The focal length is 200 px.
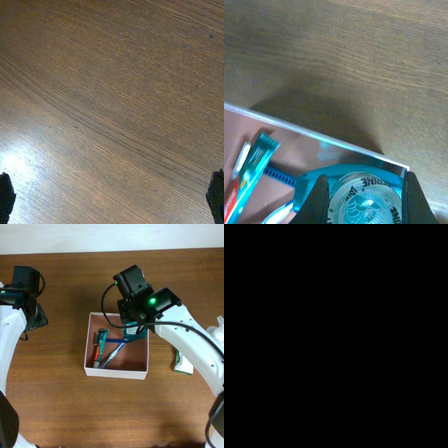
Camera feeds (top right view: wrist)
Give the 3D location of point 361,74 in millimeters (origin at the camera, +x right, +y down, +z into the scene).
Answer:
(36, -51, 276)

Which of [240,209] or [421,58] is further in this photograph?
[421,58]

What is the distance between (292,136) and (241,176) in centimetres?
7.5

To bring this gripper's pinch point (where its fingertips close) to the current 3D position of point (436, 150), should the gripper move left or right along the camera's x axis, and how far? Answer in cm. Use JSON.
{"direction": "right", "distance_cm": 12.9}

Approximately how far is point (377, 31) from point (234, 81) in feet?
0.674

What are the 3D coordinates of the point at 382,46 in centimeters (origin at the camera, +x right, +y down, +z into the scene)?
(6.7, -9.2, 28.1)

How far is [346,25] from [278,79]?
122 millimetres

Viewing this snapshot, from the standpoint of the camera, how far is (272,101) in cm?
27.2

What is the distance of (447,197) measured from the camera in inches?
10.17

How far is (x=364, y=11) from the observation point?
28.6 cm

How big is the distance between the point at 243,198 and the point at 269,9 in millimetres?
248

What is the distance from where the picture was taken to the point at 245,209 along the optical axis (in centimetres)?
25.7

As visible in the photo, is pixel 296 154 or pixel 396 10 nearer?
pixel 296 154

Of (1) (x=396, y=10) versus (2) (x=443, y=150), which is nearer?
(2) (x=443, y=150)

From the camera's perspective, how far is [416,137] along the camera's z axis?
267mm

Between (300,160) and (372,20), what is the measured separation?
0.217 meters

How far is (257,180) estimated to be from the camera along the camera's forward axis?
252 mm

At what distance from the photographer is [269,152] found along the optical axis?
251 millimetres

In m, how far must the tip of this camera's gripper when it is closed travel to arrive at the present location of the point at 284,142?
0.185

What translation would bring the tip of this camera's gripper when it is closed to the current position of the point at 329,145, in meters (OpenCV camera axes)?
(-0.015, 0.009, 0.170)

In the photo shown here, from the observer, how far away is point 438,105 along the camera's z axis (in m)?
0.271

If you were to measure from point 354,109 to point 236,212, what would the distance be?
0.620 feet

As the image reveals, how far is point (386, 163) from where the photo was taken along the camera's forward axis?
262mm

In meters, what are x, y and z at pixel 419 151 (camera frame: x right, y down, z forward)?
(0.113, 0.054, 0.265)

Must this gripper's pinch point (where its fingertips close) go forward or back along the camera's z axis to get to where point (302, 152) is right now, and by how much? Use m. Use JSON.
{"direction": "forward", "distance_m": 0.169}
